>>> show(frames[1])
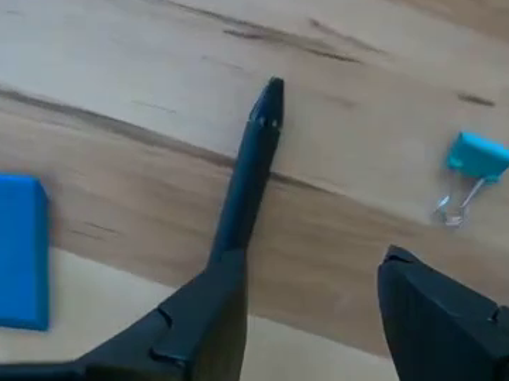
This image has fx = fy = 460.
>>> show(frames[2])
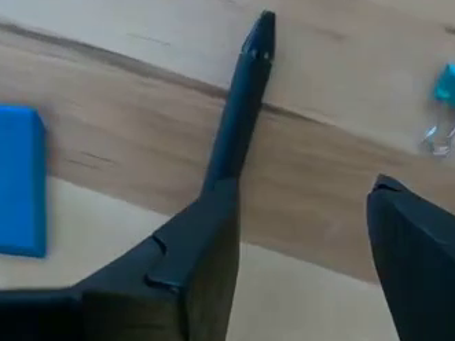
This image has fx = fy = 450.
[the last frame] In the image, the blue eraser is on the left.
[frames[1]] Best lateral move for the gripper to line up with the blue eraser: left.
